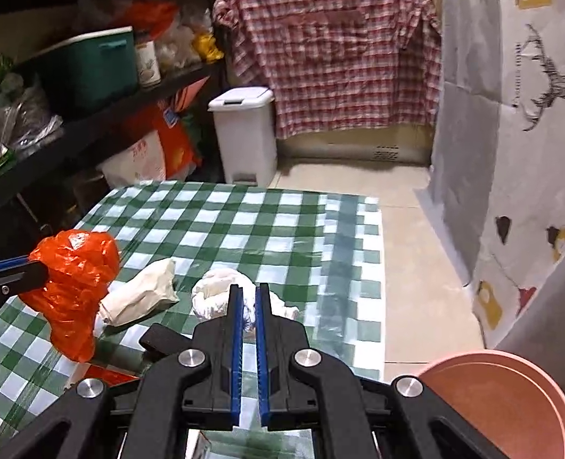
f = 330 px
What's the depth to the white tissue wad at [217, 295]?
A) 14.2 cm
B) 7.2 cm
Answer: A) 14.2 cm
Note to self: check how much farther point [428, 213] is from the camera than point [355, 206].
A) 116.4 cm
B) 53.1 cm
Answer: B) 53.1 cm
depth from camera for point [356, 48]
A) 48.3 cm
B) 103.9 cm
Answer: B) 103.9 cm
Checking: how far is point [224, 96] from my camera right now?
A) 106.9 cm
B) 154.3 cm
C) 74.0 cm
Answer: A) 106.9 cm
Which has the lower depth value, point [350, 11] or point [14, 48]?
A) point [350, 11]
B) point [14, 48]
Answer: B) point [14, 48]
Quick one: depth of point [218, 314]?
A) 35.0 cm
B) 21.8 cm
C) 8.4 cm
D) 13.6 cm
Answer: D) 13.6 cm
